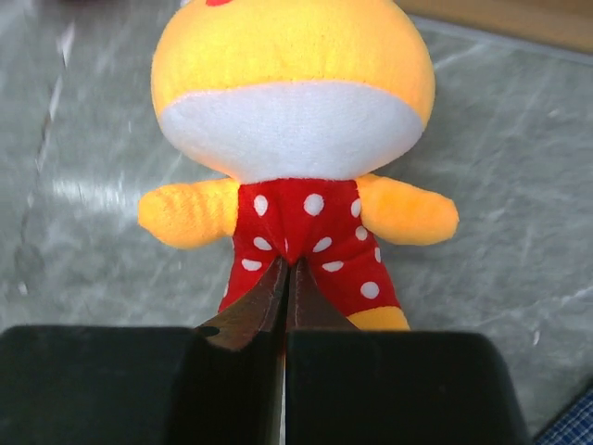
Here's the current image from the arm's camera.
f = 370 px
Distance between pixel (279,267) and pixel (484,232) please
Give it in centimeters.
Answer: 17.1 cm
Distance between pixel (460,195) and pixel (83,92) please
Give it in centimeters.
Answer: 25.8 cm
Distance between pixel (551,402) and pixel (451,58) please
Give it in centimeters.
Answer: 23.8 cm
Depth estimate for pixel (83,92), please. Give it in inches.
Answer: 9.3 in
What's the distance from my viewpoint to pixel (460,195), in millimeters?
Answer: 243 mm
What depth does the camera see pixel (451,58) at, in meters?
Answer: 0.252 m
